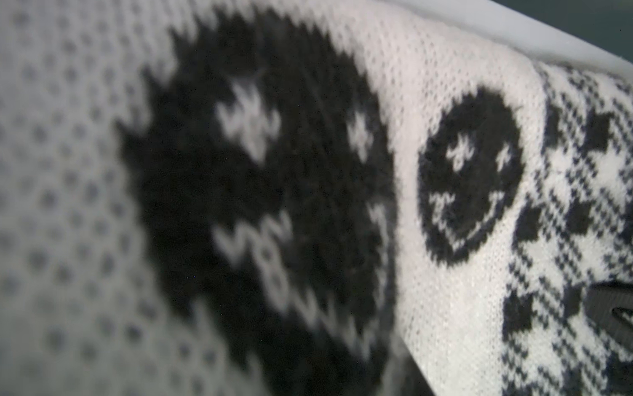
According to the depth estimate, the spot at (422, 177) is 11 cm from the camera.
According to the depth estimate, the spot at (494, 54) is 10 cm from the camera.
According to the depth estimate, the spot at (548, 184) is 12 cm from the camera.
